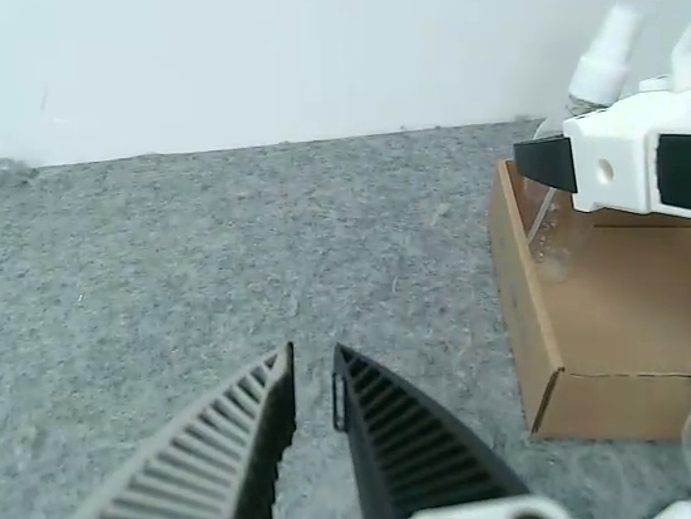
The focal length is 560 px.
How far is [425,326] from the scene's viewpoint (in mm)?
310

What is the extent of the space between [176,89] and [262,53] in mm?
77

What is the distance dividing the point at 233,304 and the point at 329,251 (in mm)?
70

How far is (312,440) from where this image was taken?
0.26 m

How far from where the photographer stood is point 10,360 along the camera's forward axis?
316 millimetres

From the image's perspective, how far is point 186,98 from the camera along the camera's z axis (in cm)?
46.3

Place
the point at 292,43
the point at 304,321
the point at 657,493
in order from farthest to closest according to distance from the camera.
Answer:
1. the point at 292,43
2. the point at 304,321
3. the point at 657,493

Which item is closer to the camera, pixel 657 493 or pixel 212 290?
pixel 657 493

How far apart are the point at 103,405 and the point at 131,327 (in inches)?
2.10

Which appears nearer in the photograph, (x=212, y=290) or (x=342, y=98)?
(x=212, y=290)

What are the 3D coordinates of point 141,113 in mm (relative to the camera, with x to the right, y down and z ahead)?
(-168, -120, 472)

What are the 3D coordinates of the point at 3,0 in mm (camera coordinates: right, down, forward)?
(-249, -188, 419)

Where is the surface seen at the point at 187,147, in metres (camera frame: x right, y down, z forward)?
(-0.134, -0.095, 0.485)

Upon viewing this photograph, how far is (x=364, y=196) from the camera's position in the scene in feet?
1.33

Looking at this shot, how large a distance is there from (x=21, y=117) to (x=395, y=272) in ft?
1.13

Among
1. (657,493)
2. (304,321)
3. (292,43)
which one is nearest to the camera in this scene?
(657,493)

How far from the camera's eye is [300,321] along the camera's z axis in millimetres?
320

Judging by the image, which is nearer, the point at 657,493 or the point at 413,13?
the point at 657,493

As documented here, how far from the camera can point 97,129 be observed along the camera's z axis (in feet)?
1.58

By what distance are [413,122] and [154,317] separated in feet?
0.90

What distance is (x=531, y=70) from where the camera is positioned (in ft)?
1.54

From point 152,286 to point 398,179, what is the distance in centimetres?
18.8

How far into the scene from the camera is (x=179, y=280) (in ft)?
1.15
